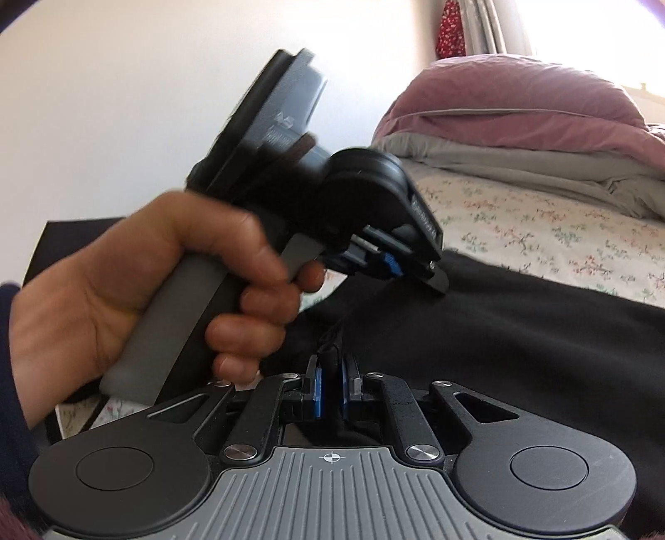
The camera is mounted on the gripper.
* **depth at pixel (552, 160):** 37.7 centimetres
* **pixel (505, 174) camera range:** 43.8 centimetres
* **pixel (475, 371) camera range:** 14.8 centimetres
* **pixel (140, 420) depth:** 6.3 centimetres
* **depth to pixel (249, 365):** 14.5 centimetres
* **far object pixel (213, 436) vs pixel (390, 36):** pixel (390, 36)
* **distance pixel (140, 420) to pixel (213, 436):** 2.0 centimetres
